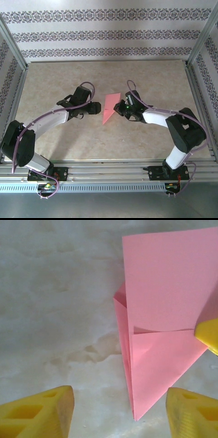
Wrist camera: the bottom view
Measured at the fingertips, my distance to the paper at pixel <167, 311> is 11.1 centimeters.
